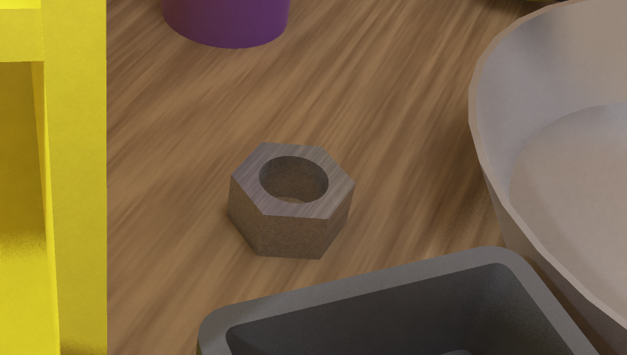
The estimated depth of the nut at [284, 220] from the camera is 12.3in.
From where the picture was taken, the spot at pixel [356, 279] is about 10.3in away.
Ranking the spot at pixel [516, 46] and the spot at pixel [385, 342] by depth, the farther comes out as the spot at pixel [516, 46].
